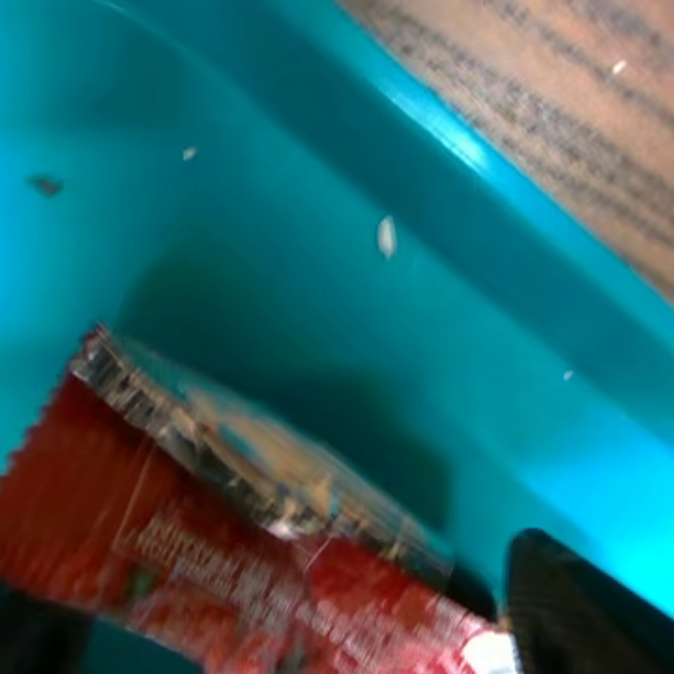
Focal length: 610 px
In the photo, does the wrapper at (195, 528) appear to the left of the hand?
yes
